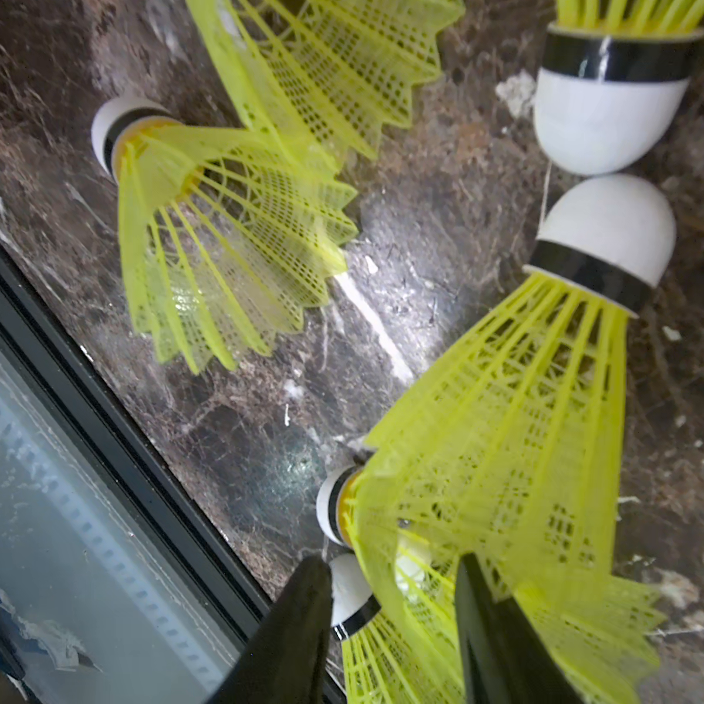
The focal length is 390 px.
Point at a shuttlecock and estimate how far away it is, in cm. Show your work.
Position in the image: (616, 67)
Endpoints: (542, 64), (682, 95)
Size in the image = sqrt((682 - 542)**2 + (95 - 64)**2) = 143 px
Real size ~ 2.5 cm
Distance from the camera = focal length * real size / size in the image = 390 * 2.5 / 143 = 6.8 cm
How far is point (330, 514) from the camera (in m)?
0.13
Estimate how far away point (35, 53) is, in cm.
14.3
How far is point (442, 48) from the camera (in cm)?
9.8
